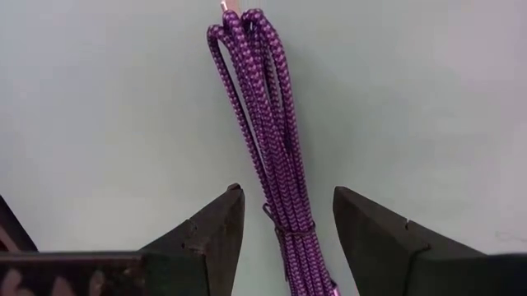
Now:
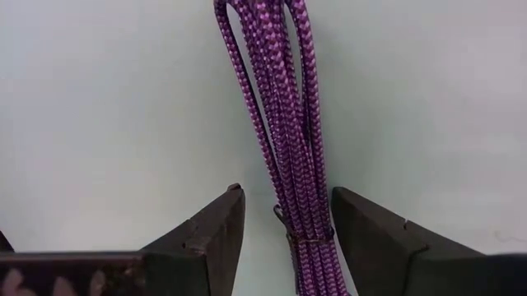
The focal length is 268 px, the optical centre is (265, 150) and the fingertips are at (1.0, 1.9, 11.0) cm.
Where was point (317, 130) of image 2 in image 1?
[295, 140]
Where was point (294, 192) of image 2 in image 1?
[279, 192]
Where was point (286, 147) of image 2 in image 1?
[270, 155]
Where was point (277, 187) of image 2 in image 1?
[265, 188]
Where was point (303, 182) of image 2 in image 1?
[286, 184]
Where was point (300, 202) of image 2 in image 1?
[285, 201]
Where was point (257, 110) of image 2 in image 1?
[246, 123]
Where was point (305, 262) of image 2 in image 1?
[291, 252]
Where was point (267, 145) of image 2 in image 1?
[255, 152]
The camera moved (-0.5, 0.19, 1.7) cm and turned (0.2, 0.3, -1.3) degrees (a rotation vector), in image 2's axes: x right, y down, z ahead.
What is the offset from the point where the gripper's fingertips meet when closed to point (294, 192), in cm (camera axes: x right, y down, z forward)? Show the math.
Same point in image 1: (279, 192)
Lens distortion: small
Without the rotation = (279, 192) rotated by (-0.2, -0.3, 1.3) degrees = (277, 193)
Shift in x = 277 - 294 = -17 px
Pixels from centre = 277 - 265 = 12 px
Depth = (focal length × move right - pixels from centre × move ahead) / shift = (268 × (-0.5) - 12 × 1.7) / (-17) = (-134 - 20.4) / (-17) = -154.4 / (-17) = 9.1 cm
Right of the camera = (x - centre x) × depth / focal length = (294 - 265) × 9.1 / 268 = 1.0 cm
Down from the camera = (y - centre y) × depth / focal length = (192 - 150) × 9.1 / 268 = 1.4 cm
From the fingertips = (right, down, depth) - fingertips = (1.0, 1.4, 9.1) - (1.0, 1.9, 11.0) = (0.0, -0.5, -1.9) cm
Between the fingers? maybe
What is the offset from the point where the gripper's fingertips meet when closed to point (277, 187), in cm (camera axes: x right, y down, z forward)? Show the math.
Same point in image 1: (265, 188)
Lens distortion: small, but there's too little parallax to triangulate reliably
Depth ≈ 10.3 cm
Right of the camera = (x - centre x) × depth / focal length = (277 - 265) × 10.3 / 268 = 0.5 cm
Down from the camera = (y - centre y) × depth / focal length = (187 - 150) × 10.3 / 268 = 1.4 cm
From the fingertips = (right, down, depth) - fingertips = (0.5, 1.4, 10.3) - (1.0, 1.9, 11.0) = (-0.5, -0.5, -0.7) cm
Between the fingers? yes
